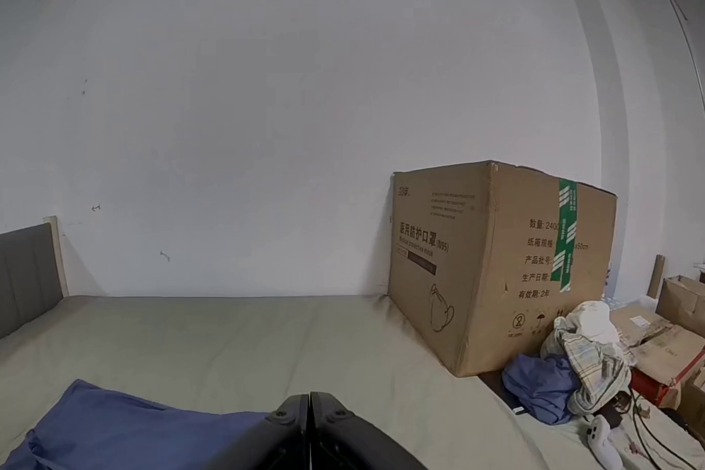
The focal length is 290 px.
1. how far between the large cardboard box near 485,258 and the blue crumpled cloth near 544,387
About 31.2 cm.
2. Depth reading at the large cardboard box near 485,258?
About 54.4 cm.
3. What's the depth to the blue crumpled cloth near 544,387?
About 45.7 cm.
